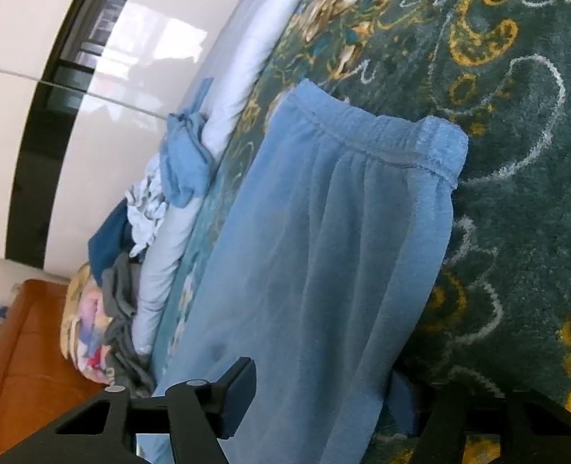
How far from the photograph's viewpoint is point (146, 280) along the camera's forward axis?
696 mm

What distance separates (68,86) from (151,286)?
1481 millimetres

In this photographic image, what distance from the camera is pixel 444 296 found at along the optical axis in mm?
129

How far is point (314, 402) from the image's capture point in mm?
160

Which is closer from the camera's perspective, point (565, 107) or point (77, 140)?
point (565, 107)

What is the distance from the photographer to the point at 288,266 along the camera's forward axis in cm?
22.9

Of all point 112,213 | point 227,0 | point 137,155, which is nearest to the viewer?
point 112,213

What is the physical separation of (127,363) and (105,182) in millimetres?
1400

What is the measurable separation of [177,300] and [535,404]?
603 mm

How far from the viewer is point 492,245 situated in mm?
118

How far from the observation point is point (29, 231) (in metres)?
1.788

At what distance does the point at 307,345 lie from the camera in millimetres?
169

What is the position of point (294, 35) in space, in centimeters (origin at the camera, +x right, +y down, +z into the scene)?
(0.7, -27.1, 45.9)

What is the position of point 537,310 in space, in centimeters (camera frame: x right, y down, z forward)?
(7.8, 2.3, 9.5)

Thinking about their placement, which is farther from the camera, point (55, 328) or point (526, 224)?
point (55, 328)

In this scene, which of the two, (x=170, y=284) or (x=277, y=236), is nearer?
(x=277, y=236)

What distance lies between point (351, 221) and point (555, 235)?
93 millimetres

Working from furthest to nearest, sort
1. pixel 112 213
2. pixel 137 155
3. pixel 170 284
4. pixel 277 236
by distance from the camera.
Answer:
pixel 137 155 > pixel 112 213 > pixel 170 284 > pixel 277 236

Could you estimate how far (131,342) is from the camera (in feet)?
2.400

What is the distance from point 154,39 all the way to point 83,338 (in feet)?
4.554

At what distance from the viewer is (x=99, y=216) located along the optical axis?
188.6 centimetres

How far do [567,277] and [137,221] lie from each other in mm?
833

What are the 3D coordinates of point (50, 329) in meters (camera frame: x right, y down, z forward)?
(-1.080, 0.398, 1.396)
